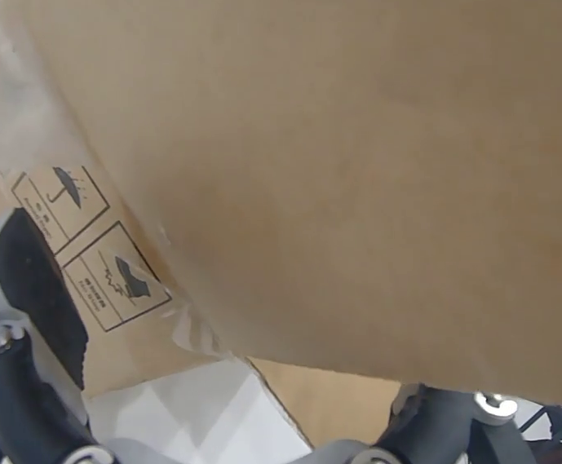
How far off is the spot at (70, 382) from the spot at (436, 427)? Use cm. 7.7 centimetres
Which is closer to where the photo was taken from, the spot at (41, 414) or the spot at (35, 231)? the spot at (41, 414)
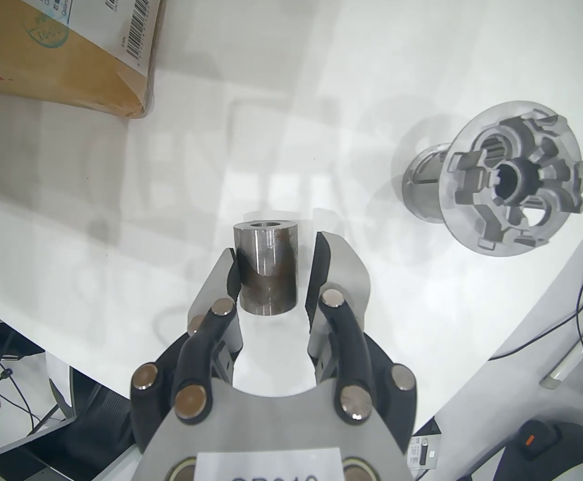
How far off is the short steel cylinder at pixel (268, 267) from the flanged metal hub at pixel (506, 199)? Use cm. 10.2 centimetres
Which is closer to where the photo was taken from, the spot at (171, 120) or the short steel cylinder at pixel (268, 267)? the short steel cylinder at pixel (268, 267)
